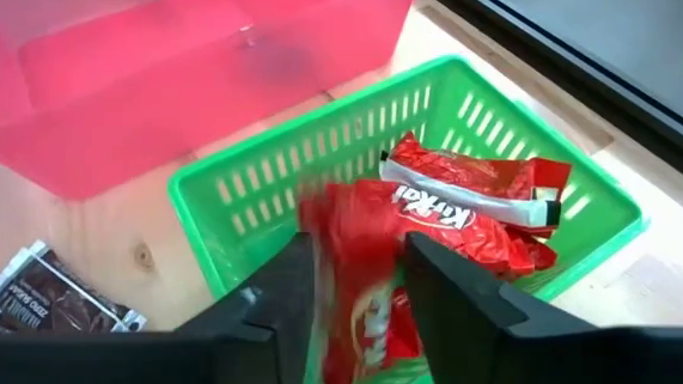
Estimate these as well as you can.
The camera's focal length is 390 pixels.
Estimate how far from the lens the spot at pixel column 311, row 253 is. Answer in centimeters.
9.2 cm
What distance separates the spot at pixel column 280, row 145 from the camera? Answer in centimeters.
16.7 cm
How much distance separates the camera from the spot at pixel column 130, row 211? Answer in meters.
0.207 m
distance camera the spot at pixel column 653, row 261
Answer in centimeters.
19.6 cm
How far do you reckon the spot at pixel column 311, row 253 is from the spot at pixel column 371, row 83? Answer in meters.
0.195 m
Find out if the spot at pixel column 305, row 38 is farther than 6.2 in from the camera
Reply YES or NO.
YES
